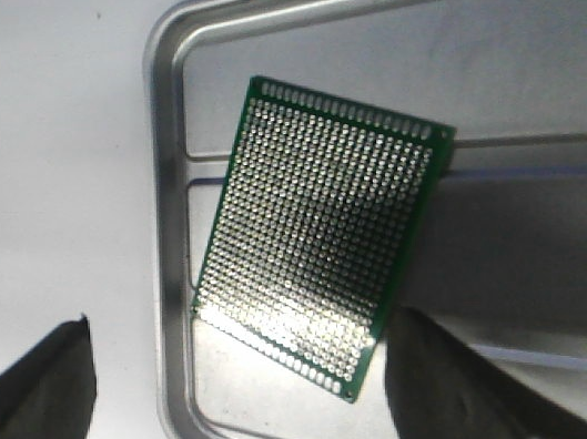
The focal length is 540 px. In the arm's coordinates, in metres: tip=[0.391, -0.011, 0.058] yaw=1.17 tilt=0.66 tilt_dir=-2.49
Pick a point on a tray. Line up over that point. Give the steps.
Tray: at (462, 41)
Spot straight below the gripper: (331, 307)
Error right in the image ≈ 0.036 m
Error up in the image ≈ 0.069 m
Image right, in the arm's axes = (cos(yaw), sin(yaw)) = (cos(1.17), sin(1.17)) = (0.390, 0.921)
Image up, in the arm's axes = (-sin(yaw), cos(yaw)) = (-0.921, 0.390)
Move = error right * image right + error up * image up = 0.036 * (0.390, 0.921) + 0.069 * (-0.921, 0.390) = (-0.050, 0.060) m
Goal = tip + move = (0.391, -0.011) + (-0.050, 0.060) = (0.341, 0.049) m
Distance to move = sqrt((-0.050)^2 + 0.060^2) = 0.078 m
Lined up to begin with (within 0.02 m)? 0.078 >= 0.02, so no
